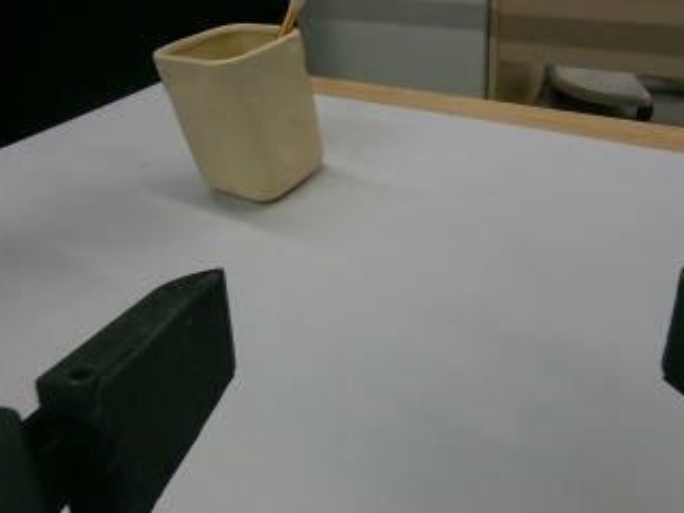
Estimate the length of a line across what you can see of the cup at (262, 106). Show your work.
Physical size ≈ 9.6 cm
Opposite edges: (185, 135), (310, 89)
Size in pixels = √((310 - 185)² + (135 - 89)²) = 133 px
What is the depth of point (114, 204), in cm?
37.7
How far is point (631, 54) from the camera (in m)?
1.268
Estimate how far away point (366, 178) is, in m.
0.376
